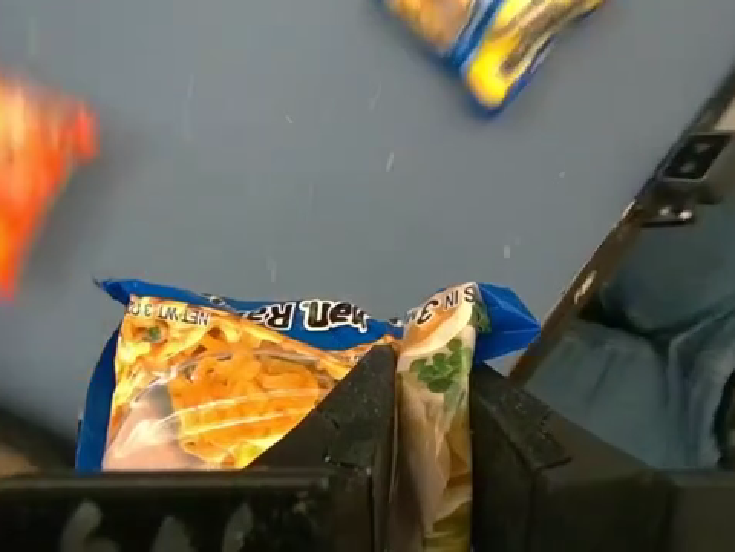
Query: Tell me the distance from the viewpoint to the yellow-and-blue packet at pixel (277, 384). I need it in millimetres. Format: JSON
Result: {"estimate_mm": 113}
